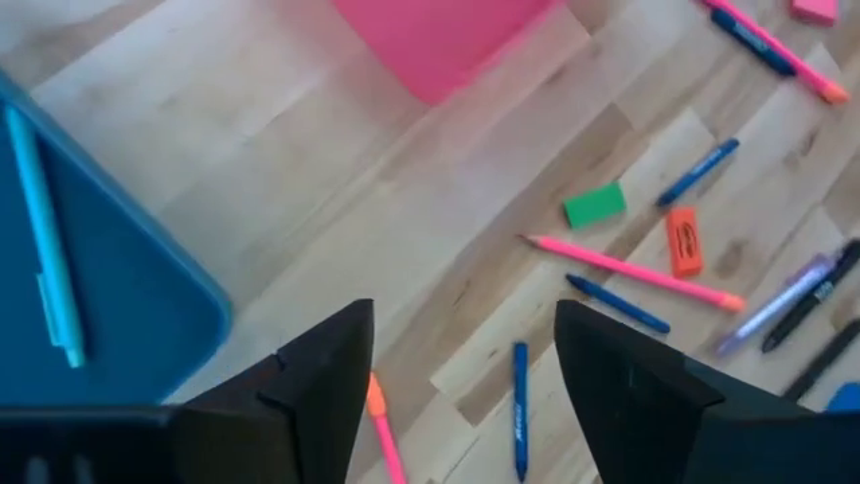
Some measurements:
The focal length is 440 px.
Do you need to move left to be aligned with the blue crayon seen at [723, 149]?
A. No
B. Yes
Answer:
A
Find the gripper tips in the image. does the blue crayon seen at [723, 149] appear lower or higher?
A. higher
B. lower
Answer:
A
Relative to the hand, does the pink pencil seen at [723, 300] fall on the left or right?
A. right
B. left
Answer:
A
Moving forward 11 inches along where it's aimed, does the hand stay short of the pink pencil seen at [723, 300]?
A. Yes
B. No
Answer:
B
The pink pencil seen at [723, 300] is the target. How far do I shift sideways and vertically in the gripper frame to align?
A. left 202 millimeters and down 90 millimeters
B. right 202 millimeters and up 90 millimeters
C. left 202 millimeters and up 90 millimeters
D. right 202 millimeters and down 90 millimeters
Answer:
D
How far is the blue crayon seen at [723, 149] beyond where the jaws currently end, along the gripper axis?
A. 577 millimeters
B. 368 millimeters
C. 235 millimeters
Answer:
C
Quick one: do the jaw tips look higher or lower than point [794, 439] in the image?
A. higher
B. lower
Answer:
A
